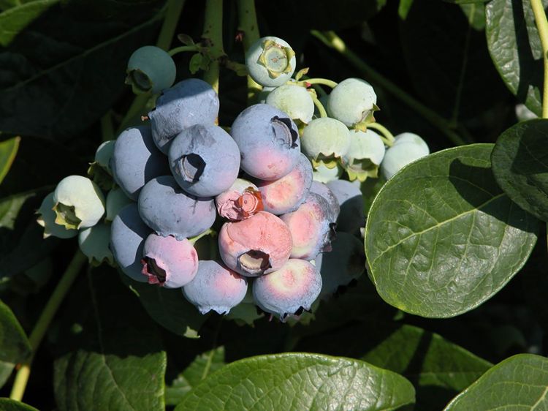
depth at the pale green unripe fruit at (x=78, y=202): 22.3 centimetres.
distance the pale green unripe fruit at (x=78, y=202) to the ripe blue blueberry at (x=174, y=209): 2.9 centimetres.
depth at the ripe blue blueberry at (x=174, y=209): 20.4 centimetres.
